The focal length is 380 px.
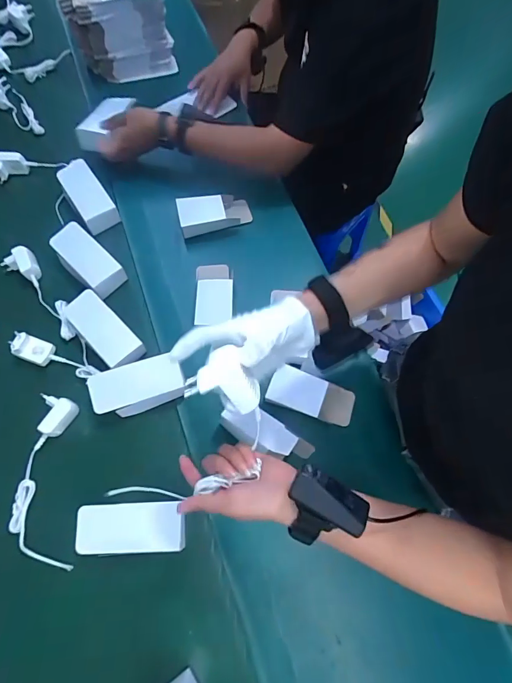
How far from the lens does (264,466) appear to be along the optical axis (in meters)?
0.402

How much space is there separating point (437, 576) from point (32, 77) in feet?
4.117

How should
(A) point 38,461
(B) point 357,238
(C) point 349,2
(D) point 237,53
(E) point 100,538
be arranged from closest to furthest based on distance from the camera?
(E) point 100,538 < (A) point 38,461 < (C) point 349,2 < (D) point 237,53 < (B) point 357,238

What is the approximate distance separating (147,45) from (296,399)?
35.42 inches

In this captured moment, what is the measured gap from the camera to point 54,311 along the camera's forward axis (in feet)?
2.220

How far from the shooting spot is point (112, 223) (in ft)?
2.427

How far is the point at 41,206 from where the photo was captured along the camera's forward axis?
0.764 meters

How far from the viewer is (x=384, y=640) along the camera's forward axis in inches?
20.74

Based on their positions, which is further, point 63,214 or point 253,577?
point 63,214

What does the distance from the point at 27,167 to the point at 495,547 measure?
39.93 inches

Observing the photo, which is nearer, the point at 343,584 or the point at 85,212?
the point at 343,584

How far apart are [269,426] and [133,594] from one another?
1.360 ft

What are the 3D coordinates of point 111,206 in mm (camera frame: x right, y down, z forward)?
(-282, -264, 731)

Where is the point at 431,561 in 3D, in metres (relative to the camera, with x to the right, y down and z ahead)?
(0.153, 0.192, 0.328)

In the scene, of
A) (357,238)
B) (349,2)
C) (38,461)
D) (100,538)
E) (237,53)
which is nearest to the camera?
(100,538)

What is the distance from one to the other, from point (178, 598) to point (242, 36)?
1175 millimetres

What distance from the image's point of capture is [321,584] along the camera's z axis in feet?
1.801

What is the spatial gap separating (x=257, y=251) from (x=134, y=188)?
294 millimetres

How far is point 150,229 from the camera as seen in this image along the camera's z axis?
785 millimetres

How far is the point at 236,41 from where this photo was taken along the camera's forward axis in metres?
0.852

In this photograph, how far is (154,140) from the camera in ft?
2.431

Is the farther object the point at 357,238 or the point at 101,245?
the point at 357,238

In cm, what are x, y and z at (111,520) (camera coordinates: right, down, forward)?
(-20.3, 25.2, 52.8)
